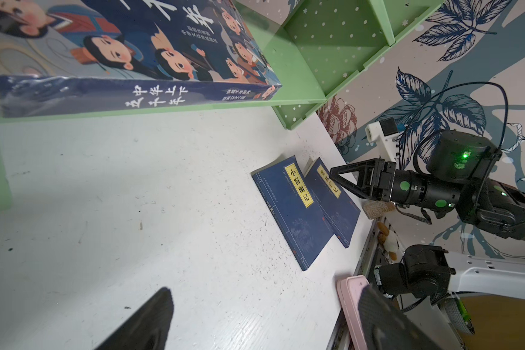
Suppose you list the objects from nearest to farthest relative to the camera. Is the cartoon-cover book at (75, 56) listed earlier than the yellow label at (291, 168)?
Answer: Yes.
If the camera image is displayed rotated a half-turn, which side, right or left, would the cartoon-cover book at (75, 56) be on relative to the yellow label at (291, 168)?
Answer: Right.
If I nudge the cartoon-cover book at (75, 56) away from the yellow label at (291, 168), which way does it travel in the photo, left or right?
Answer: Left.
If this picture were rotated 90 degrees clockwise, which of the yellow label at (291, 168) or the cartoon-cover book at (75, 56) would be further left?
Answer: The yellow label.
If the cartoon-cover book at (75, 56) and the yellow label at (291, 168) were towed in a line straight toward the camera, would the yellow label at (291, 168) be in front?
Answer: No.
